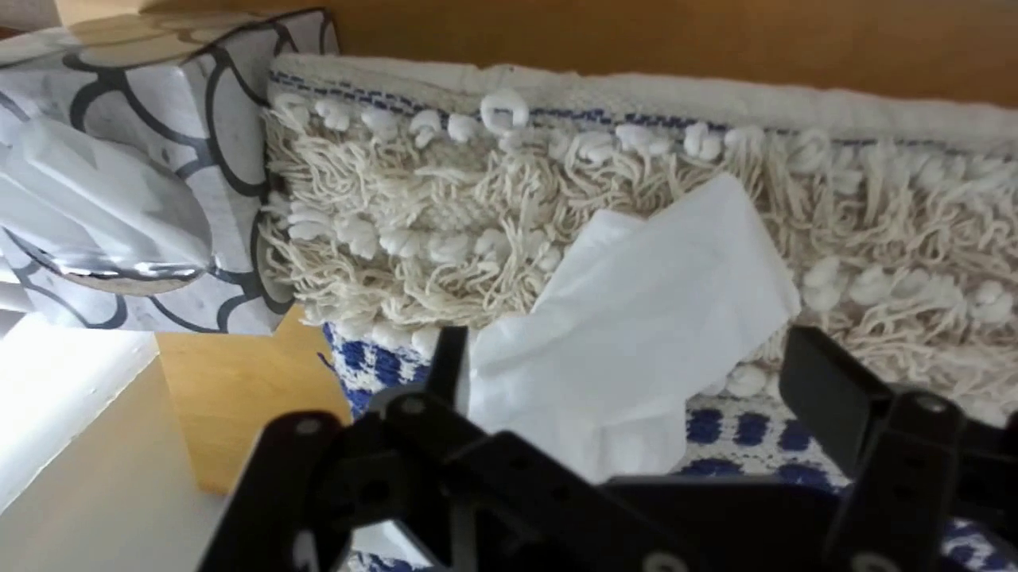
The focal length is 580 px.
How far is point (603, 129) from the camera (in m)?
0.22
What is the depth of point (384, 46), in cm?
30.9
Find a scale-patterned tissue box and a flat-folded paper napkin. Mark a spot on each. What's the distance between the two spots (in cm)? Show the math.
Scale-patterned tissue box: at (149, 78), depth ≈ 19.5 cm
Flat-folded paper napkin: at (670, 295), depth ≈ 20.9 cm
Gap across the image ≈ 19.2 cm
Depth gap = 20.9 - 19.5 = 1.4 cm
Distance = sqrt(gap across the image^2 + depth gap^2) = sqrt(19.2^2 + 1.4^2) = 19.3 cm
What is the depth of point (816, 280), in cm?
22.3
